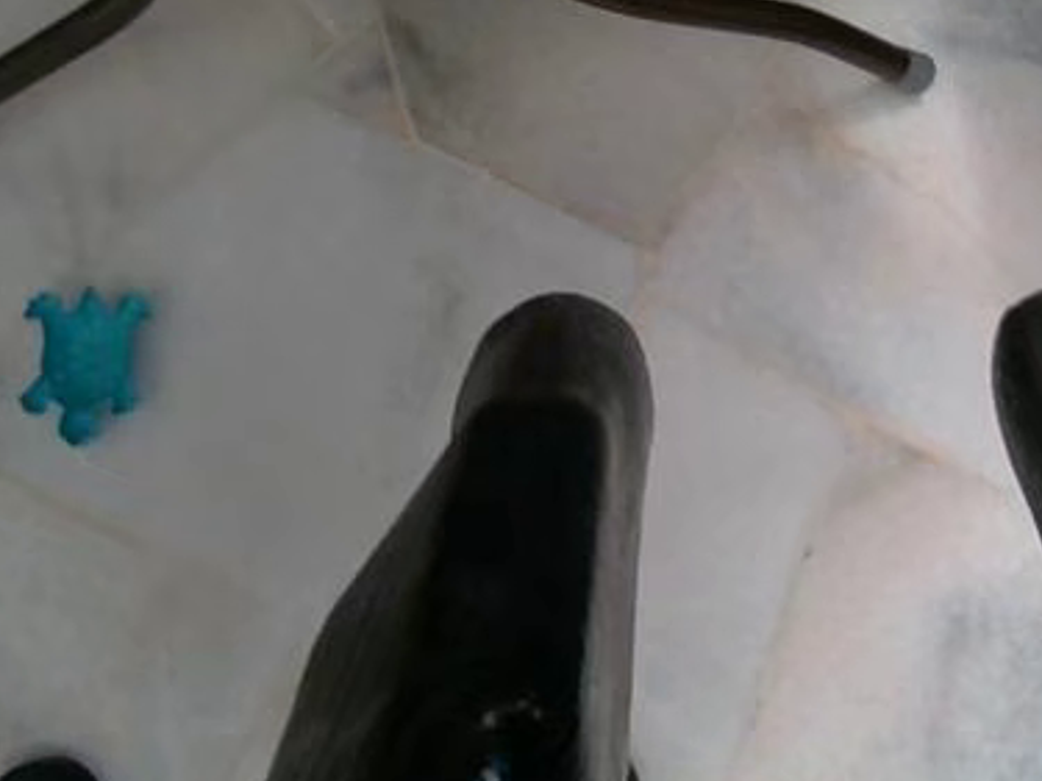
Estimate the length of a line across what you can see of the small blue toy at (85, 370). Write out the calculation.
Physical size ≈ 9.0 cm
Opposite edges: (83, 443), (88, 290)
Size in pixels = sqrt((88 - 83)^2 + (443 - 290)^2) = 153 px
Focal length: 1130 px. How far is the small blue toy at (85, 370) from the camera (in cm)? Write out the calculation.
Distance from the camera = focal length * physical size / size in pixels = 1130 * 9.0 / 153 = 66.5 cm
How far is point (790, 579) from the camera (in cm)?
65.5
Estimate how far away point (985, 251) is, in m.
0.708
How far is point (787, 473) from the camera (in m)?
0.668
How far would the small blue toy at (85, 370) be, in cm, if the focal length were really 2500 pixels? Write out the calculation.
Distance from the camera = focal length * physical size / size in pixels = 2500 * 9.0 / 153 = 147.1 cm
